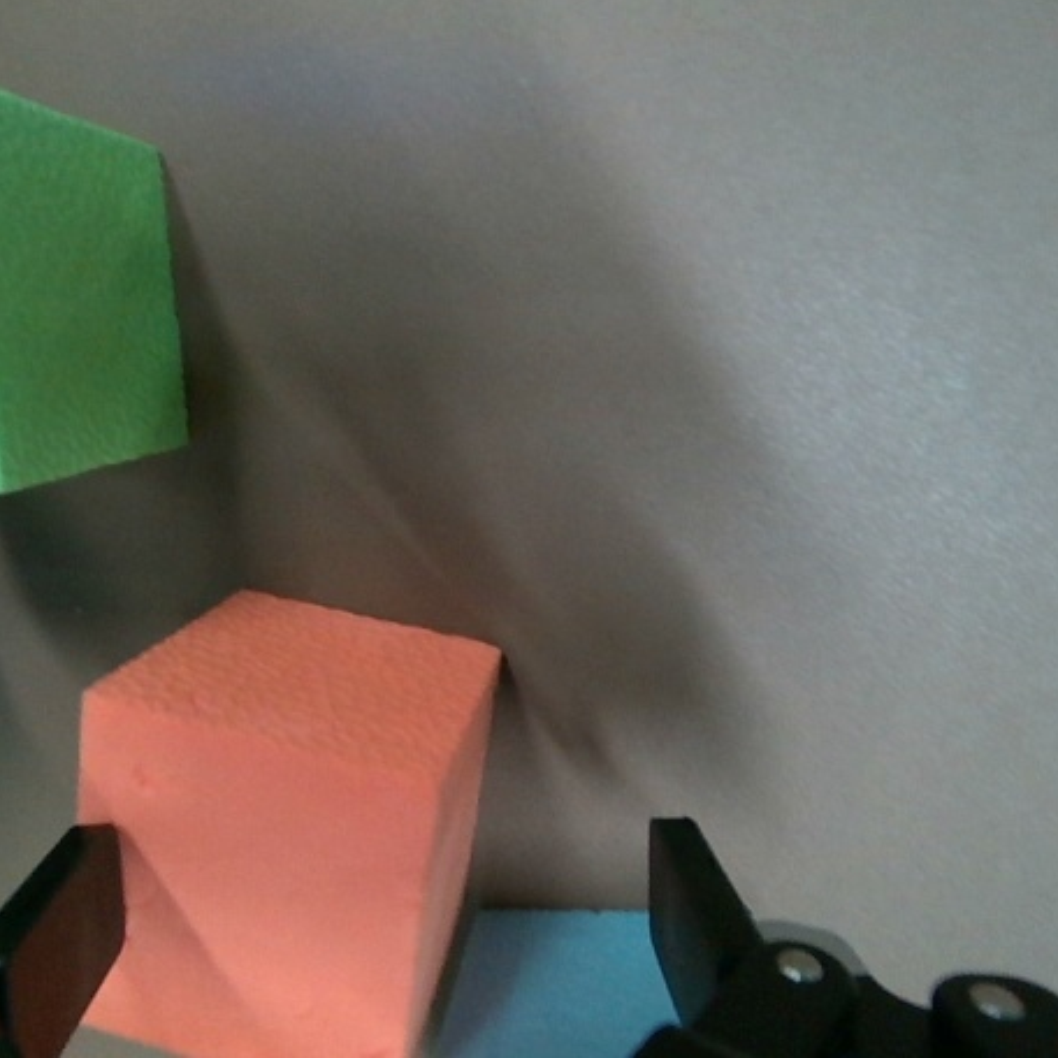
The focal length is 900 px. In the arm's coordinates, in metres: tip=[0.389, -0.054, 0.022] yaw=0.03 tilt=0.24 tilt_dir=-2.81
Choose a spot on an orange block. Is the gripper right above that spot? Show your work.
Orange block: pixel (284, 757)
Going straight down, the gripper lands at: (387, 831)
Error right in the picture ≈ -0.007 m
Error up in the picture ≈ 0.027 m
Picture right, in the arm's axes = (cos(yaw), sin(yaw)) = (cos(0.03), sin(0.03)) = (1.000, 0.030)
Picture up, in the arm's axes = (-sin(yaw), cos(yaw)) = (-0.030, 1.000)
Move = error right × picture right + error up × picture up = -0.007 × (1.000, 0.030) + 0.027 × (-0.030, 1.000) = (-0.008, 0.027) m
Goal = tip + move = (0.389, -0.054) + (-0.008, 0.027) = (0.381, -0.027) m
Distance to move = √((-0.008)² + 0.027²) = 0.028 m
Lined up (within 0.02 m)? 0.028 ≥ 0.02, so no
